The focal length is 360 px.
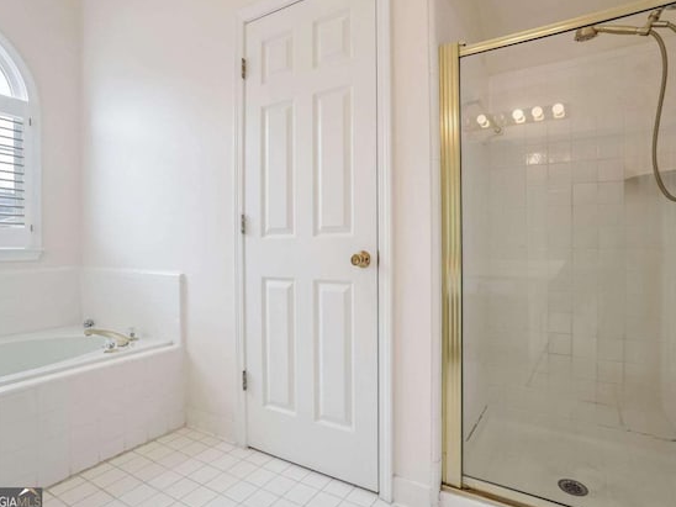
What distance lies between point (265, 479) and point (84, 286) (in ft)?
6.54

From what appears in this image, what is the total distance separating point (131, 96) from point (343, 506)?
8.37ft

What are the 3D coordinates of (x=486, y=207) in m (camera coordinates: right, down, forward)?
(0.69, -0.21, 1.64)

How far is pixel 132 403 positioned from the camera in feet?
6.16

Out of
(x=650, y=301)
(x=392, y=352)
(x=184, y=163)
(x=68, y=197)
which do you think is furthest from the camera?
(x=68, y=197)

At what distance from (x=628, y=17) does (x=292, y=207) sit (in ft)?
4.70

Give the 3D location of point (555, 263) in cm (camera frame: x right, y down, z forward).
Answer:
(110, 5, 177)

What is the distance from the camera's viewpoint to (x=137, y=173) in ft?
7.65

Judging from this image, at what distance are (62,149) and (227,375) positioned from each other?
2.02 meters

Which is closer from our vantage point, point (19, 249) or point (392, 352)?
point (392, 352)

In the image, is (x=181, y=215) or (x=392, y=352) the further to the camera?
(x=181, y=215)

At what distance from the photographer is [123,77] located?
2412 millimetres

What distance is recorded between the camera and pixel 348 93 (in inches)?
59.3

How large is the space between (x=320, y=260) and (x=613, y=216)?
1429 millimetres

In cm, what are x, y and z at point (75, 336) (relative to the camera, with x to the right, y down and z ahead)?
(-166, 53, 244)

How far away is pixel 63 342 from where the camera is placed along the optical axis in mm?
2406

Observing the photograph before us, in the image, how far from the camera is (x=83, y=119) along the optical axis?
2679 millimetres

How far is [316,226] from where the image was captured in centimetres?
161

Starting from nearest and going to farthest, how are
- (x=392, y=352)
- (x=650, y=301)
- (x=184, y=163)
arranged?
(x=392, y=352) → (x=650, y=301) → (x=184, y=163)

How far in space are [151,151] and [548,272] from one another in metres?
2.34

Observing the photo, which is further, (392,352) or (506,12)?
(506,12)

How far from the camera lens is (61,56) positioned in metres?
2.62

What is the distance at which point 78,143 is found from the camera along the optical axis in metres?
2.71
